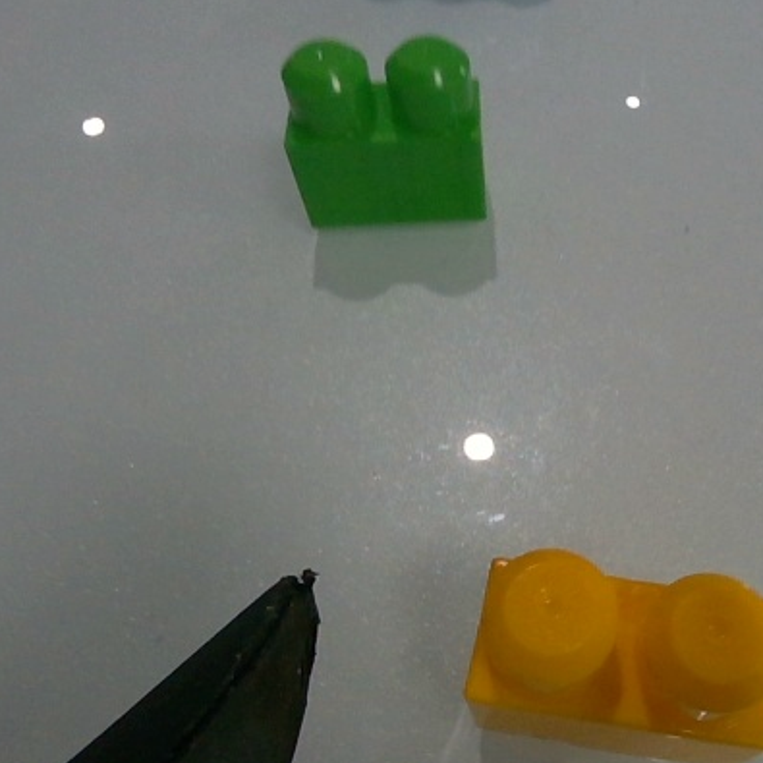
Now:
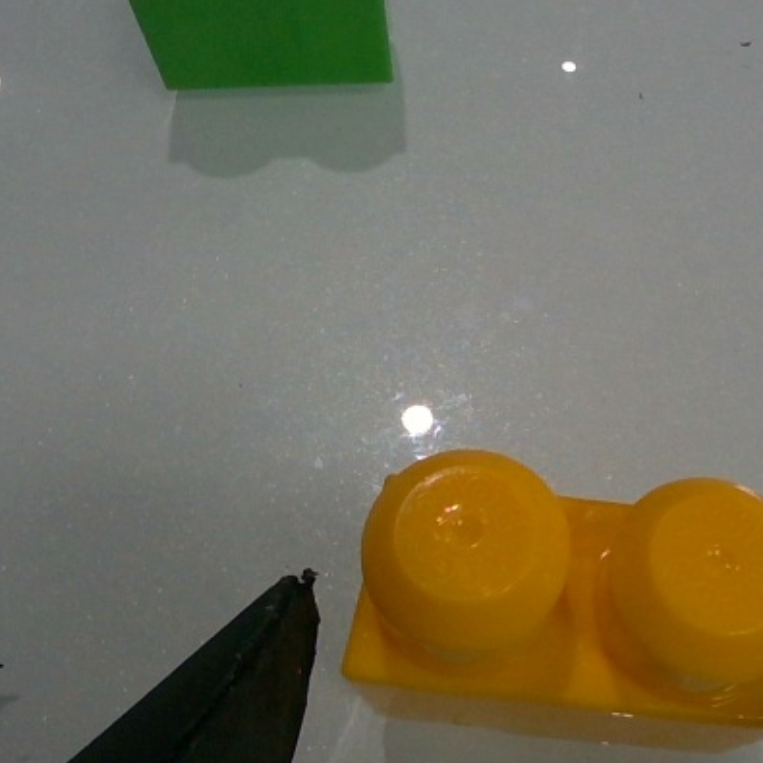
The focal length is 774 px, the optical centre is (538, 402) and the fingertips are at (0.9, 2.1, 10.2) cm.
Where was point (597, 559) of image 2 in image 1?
[638, 624]
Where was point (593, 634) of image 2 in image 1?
[634, 676]
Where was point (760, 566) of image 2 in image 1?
[744, 637]
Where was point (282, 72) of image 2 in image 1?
[402, 215]
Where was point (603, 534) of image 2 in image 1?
[643, 605]
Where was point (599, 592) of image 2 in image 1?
[638, 648]
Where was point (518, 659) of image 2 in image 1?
[583, 692]
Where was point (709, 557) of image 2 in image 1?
[710, 630]
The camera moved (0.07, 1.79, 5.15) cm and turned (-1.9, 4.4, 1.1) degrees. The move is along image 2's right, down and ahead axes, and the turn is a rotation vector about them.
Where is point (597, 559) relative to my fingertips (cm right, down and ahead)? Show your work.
In image 1: (638, 624)
Lens distortion: small
Without the rotation = (638, 624) rotated by (1.9, -4.4, -1.1) degrees = (581, 594)
Disparity in y = 594 - 559 = 35 px
Pixels from centre = 594 - 402 = 192 px
Depth = (focal length · move down - pixels from centre · move ahead) / disparity = (774 · 1.79 - 192 · 5.15) / 35 = (1385.46 - 988.8) / 35 = 396.66 / 35 = 11.3 cm
Right of the camera = (x - centre x) · depth / focal length = (597 - 538) · 11.3 / 774 = 0.9 cm
Down from the camera = (y - centre y) · depth / focal length = (559 - 402) · 11.3 / 774 = 2.3 cm
Offset = (right, down, depth) - fingertips = (0.9, 2.3, 11.3) - (0.9, 2.1, 10.2) = (0.0, 0.2, 1.1) cm
Between the fingers? maybe
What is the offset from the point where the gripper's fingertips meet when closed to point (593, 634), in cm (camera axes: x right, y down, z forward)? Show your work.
In image 1: (634, 676)
Lens distortion: small
Without the rotation = (634, 676) rotated by (1.9, -4.4, -1.1) degrees = (578, 644)
Disparity in x = 578 - 593 = -15 px
Pixels from centre = 578 - 538 = 40 px
Depth = (focal length · move right - pixels from centre · move ahead) / disparity = (774 · 0.07 - 40 · 5.15) / (-15) = (54.18 - 206) / (-15) = -151.82 / (-15) = 10.1 cm
Right of the camera = (x - centre x) · depth / focal length = (593 - 538) · 10.1 / 774 = 0.7 cm
Down from the camera = (y - centre y) · depth / focal length = (634 - 402) · 10.1 / 774 = 3.0 cm
Offset = (right, down, depth) - fingertips = (0.7, 3.0, 10.1) - (0.9, 2.1, 10.2) = (-0.2, 0.9, -0.1) cm
Between the fingers? yes
